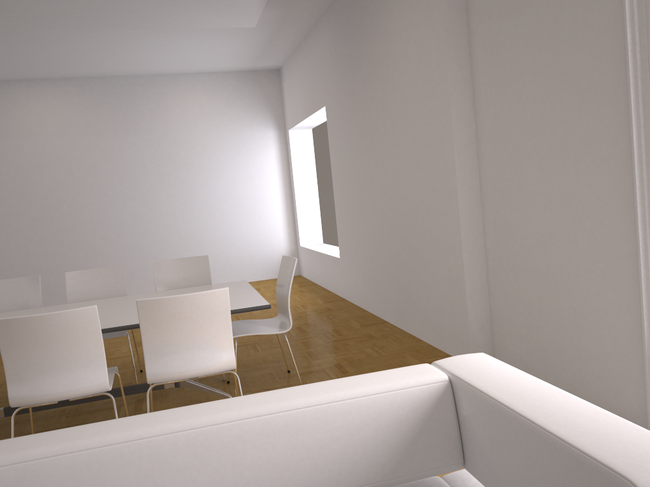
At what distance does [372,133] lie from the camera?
18.3 feet

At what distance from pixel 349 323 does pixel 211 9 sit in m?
3.50

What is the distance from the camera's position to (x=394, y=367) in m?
4.29

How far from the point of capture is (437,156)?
430cm

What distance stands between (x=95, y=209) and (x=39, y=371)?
6441 mm

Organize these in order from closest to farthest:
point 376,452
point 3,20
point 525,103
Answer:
point 376,452
point 525,103
point 3,20

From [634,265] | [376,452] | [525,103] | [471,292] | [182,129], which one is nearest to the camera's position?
[376,452]

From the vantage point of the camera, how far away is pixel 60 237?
8.68m

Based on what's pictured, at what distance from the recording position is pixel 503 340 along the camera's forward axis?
13.2 ft

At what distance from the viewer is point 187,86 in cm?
908

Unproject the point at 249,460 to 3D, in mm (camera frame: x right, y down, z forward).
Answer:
(-185, 558, 1370)

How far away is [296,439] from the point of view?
55.3 inches

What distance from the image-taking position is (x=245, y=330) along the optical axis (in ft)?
12.9

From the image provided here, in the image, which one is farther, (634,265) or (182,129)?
(182,129)

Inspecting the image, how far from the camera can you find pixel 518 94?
3523 millimetres

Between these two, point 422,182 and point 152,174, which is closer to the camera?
point 422,182

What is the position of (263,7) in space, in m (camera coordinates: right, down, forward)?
(-0.63, -2.30, 5.77)

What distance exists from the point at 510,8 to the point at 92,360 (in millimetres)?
3181

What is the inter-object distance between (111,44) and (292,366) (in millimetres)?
4956

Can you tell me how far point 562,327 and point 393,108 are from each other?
2.48 meters

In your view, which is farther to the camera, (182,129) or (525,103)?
(182,129)

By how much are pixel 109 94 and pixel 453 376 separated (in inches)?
336

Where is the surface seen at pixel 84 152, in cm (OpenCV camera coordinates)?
(-372, -123, 872)
